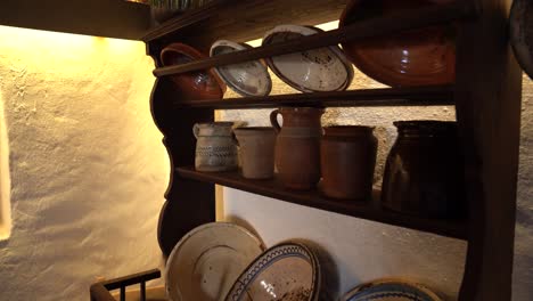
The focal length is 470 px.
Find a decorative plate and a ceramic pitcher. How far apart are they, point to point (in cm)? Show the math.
Decorative plate: at (309, 63), depth: about 123.0 cm
Ceramic pitcher: at (297, 146), depth: about 119.0 cm
Gap across the image: about 22.1 cm
Depth gap = 123.0 - 119.0 = 4.0 cm
Straight-line distance = sqrt(gap across the image^2 + depth gap^2) = sqrt(22.1^2 + 4.0^2) = 22.5 cm
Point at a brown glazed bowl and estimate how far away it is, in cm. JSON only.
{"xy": [194, 78], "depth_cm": 158.7}
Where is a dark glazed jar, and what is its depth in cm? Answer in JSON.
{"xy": [425, 171], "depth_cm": 94.8}
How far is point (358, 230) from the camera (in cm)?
133.3
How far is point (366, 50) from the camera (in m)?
1.074
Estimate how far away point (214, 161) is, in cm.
149.3
